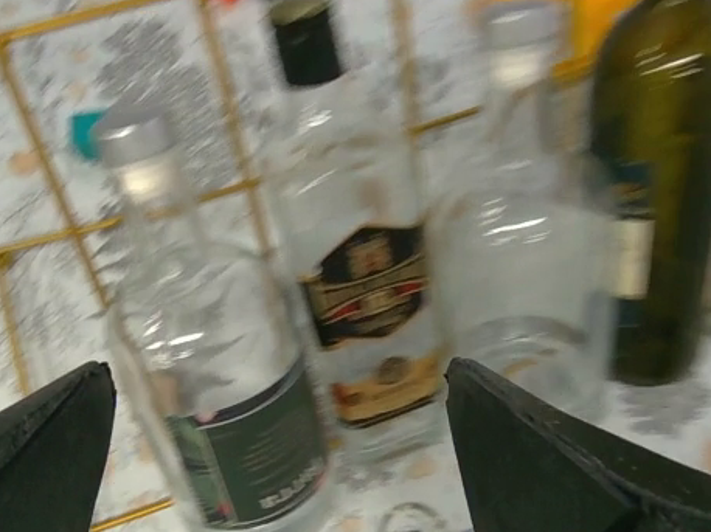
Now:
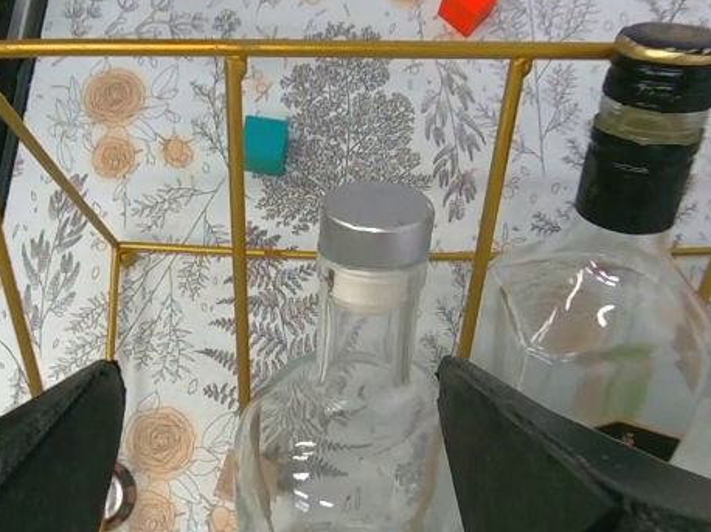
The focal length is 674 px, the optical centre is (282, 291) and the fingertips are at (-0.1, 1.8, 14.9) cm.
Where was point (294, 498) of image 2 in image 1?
[156, 362]
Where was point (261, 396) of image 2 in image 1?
[115, 303]
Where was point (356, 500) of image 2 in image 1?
[206, 345]
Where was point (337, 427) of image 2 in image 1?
[170, 297]
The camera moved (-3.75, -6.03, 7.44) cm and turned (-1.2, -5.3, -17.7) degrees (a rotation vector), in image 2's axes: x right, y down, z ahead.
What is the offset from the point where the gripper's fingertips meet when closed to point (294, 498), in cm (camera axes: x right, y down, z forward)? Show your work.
In image 1: (156, 362)
Lens distortion: small
With the camera's turn undone = (156, 362) rotated by (1.2, 5.3, 17.7) degrees = (206, 316)
Parallax in y = 316 - 498 = -182 px
Pixels from centre = 316 - 291 = 25 px
Depth = (focal length * move down - pixels from centre * move ahead) / parallax = (674 * (-6.03) - 25 * 7.44) / (-182) = (-4064.22 - 186) / (-182) = -4250.22 / (-182) = 23.4 cm
Right of the camera = (x - centre x) * depth / focal length = (294 - 282) * 23.4 / 674 = 0.4 cm
Down from the camera = (y - centre y) * depth / focal length = (498 - 291) * 23.4 / 674 = 7.2 cm
Offset = (right, down, depth) - fingertips = (0.4, 7.2, 23.4) - (-0.1, 1.8, 14.9) = (0.5, 5.4, 8.5) cm
Between the fingers? no
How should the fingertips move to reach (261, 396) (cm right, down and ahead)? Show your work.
In image 1: (115, 303)
Lens distortion: small
With the camera's turn undone = (115, 303) rotated by (1.2, 5.3, 17.7) degrees = (185, 248)
Parallax in y = 248 - 396 = -148 px
Pixels from centre = 248 - 291 = -43 px
Depth = (focal length * move down - pixels from centre * move ahead) / parallax = (674 * (-6.03) - (-43) * 7.44) / (-148) = (-4064.22 - (-319.92)) / (-148) = -3744.3 / (-148) = 25.3 cm
Right of the camera = (x - centre x) * depth / focal length = (261 - 282) * 25.3 / 674 = -0.8 cm
Down from the camera = (y - centre y) * depth / focal length = (396 - 291) * 25.3 / 674 = 3.9 cm
Offset = (right, down, depth) - fingertips = (-0.8, 3.9, 25.3) - (-0.1, 1.8, 14.9) = (-0.7, 2.1, 10.4) cm
Between the fingers? no
